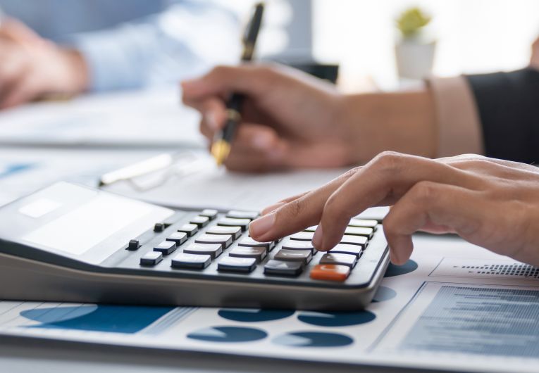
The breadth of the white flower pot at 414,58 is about 0.07 meters.
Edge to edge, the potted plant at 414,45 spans 0.06 meters.
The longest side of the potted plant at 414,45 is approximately 0.11 meters.
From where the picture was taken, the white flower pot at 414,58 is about 1.67 meters away.
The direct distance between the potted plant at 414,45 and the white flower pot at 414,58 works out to 0.02 meters.
